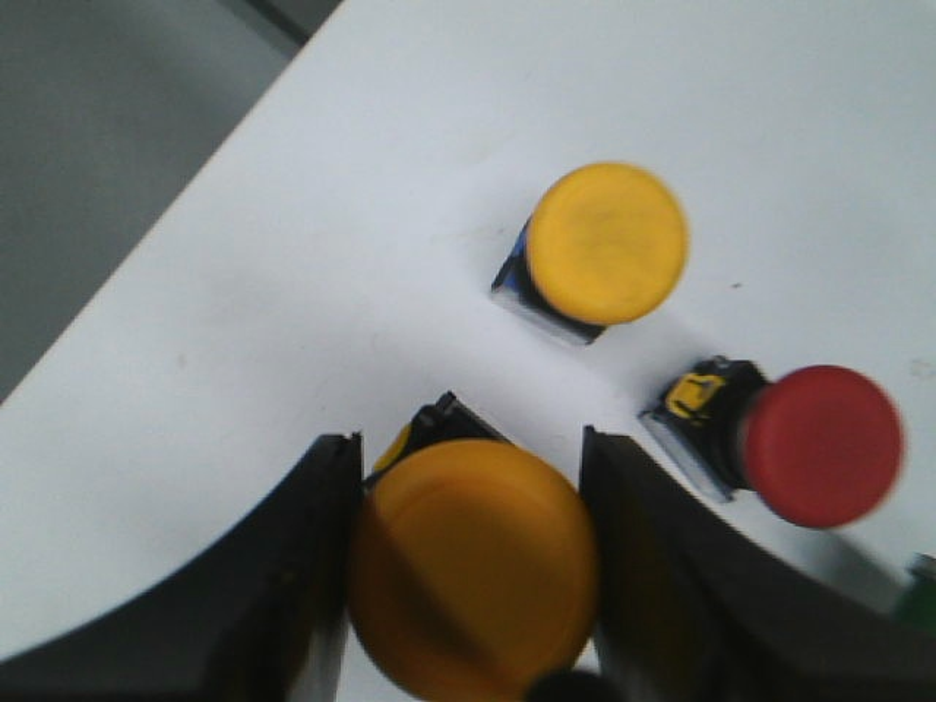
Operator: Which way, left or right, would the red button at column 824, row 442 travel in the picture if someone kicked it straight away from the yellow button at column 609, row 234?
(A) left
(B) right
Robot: B
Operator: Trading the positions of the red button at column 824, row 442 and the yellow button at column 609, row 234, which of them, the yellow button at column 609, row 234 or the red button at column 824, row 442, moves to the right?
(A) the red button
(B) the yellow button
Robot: B
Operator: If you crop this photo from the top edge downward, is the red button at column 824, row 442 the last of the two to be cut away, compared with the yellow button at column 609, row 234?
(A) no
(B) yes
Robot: B
